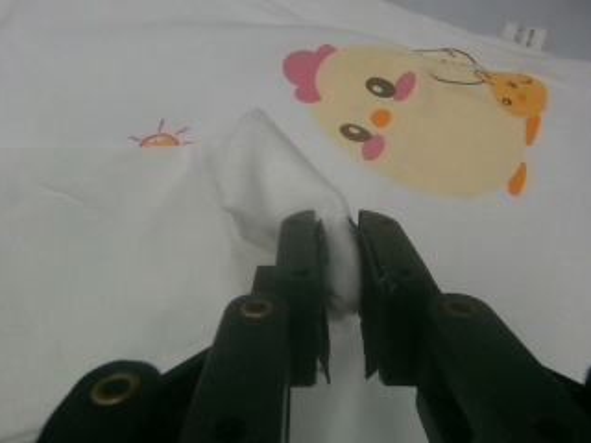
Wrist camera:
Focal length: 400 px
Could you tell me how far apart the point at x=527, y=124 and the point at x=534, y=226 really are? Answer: 54 mm
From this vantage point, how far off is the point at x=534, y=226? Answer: 151 mm
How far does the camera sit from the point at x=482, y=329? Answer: 62 mm
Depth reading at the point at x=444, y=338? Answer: 60 mm
